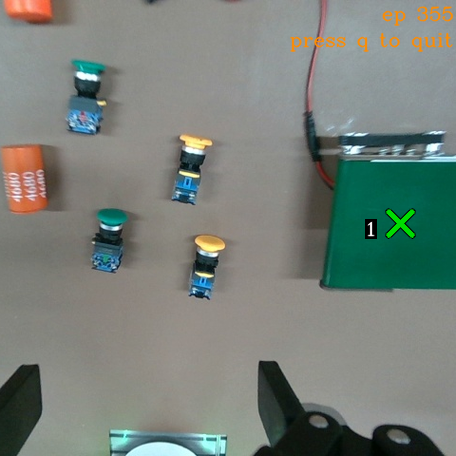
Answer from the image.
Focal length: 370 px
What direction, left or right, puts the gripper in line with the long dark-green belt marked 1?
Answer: right
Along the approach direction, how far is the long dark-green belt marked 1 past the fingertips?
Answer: roughly 23.9 centimetres
